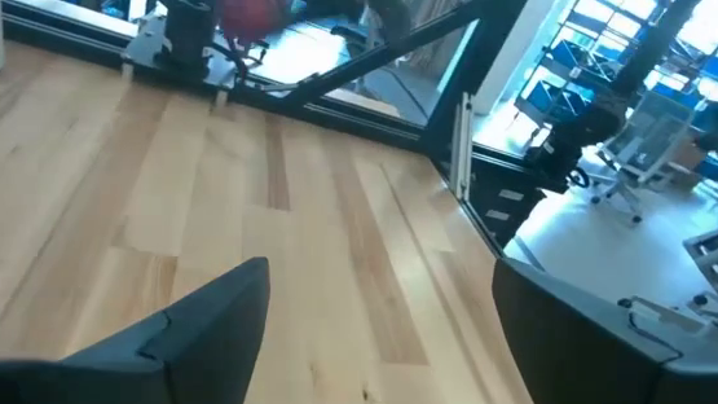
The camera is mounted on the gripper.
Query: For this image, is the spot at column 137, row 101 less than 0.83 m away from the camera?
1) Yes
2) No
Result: 1
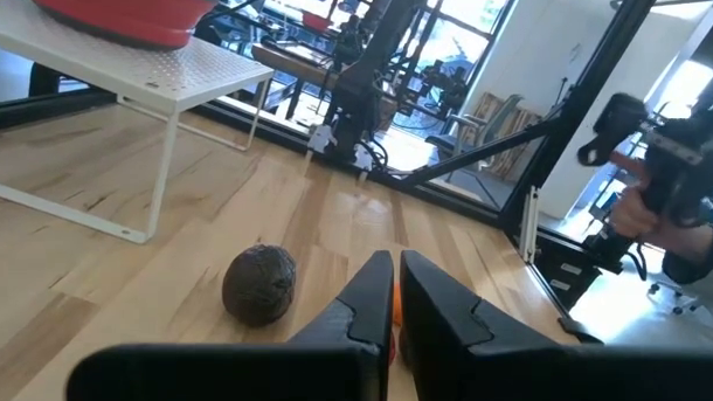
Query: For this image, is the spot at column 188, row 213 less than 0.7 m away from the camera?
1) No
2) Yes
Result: 2
